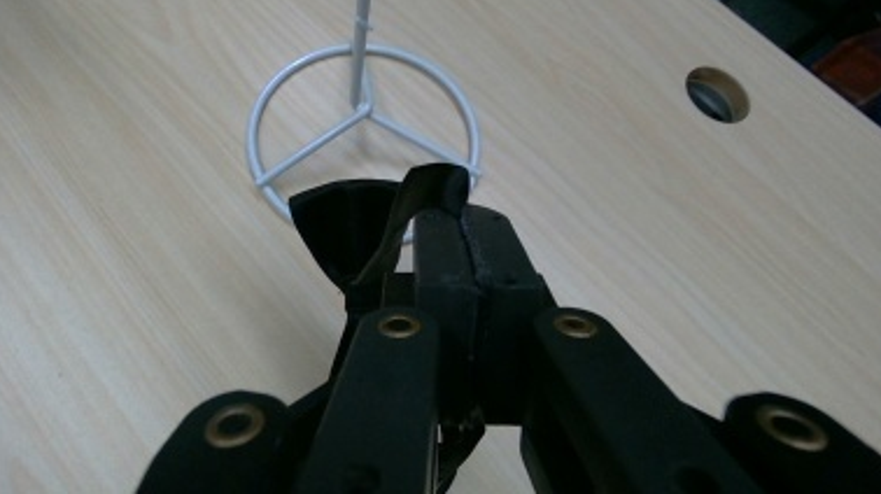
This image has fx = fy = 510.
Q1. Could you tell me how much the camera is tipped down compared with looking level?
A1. 66°

